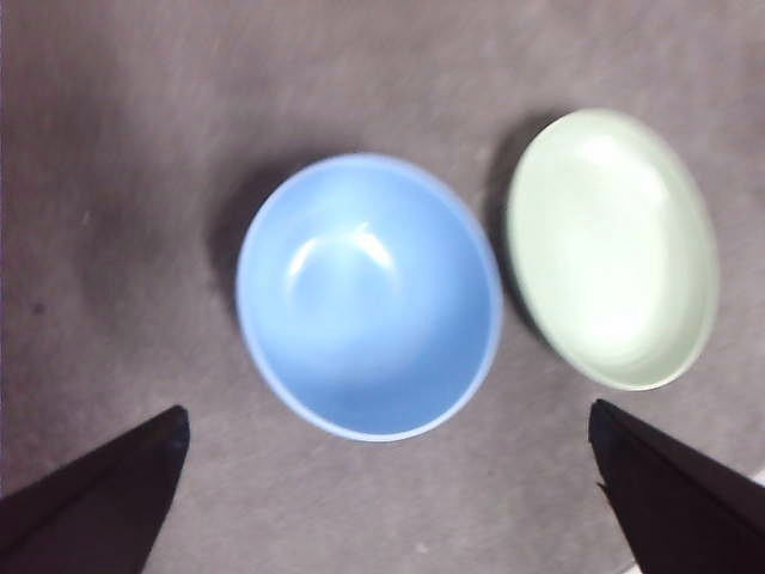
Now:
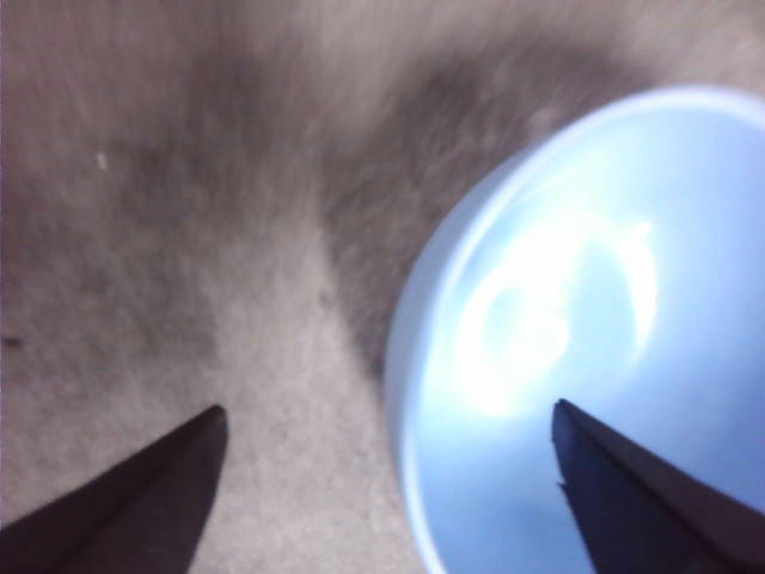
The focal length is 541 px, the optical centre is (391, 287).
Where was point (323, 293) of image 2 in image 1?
[209, 282]
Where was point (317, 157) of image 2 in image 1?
[199, 212]
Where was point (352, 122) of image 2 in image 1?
[217, 195]
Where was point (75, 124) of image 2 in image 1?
[72, 201]
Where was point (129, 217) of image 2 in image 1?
[100, 244]
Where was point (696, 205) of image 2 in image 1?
[401, 218]
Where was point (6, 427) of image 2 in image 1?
[32, 357]
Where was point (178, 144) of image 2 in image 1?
[125, 208]
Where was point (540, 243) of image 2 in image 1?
[328, 247]
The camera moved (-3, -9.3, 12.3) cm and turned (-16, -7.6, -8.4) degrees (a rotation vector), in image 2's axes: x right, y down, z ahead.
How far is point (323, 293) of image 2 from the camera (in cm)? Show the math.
Match in image 1: (209, 282)
Lens distortion: small
Without the rotation = (209, 282) rotated by (16, 7.6, 8.4) degrees = (293, 107)
Disparity in y = 107 − 293 = -186 px
Pixels from centre = 107 − 287 = -180 px
Depth = (focal length × move down − pixels from centre × move ahead) ÷ disparity = (541 × (-9.3) − (-180) × 12.3) ÷ (-186) = (-5031.3 − (-2214)) ÷ (-186) = -2817.3 ÷ (-186) = 15.1 cm
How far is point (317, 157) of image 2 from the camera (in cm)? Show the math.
Match in image 1: (199, 212)
Lens distortion: small
Without the rotation = (199, 212) rotated by (16, 7.6, 8.4) degrees = (289, 29)
Disparity in y = 29 − 157 = -128 px
Pixels from centre = 29 − 287 = -258 px
Depth = (focal length × move down − pixels from centre × move ahead) ÷ disparity = (541 × (-9.3) − (-258) × 12.3) ÷ (-128) = (-5031.3 − (-3173.4)) ÷ (-128) = -1857.9 ÷ (-128) = 14.5 cm
